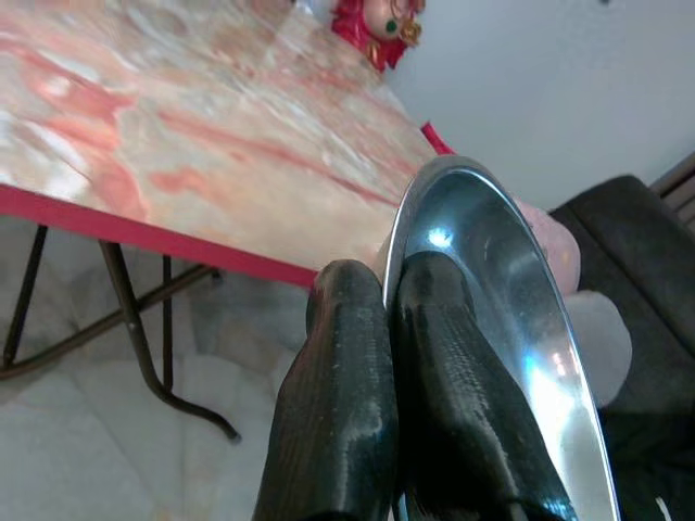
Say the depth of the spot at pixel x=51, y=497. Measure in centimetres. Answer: about 70.7cm
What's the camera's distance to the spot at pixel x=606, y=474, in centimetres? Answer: about 19.9cm
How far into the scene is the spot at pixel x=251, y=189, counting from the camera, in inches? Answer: about 12.3in
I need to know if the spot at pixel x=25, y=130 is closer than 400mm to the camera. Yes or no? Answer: yes
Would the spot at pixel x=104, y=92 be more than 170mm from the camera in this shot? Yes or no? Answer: yes
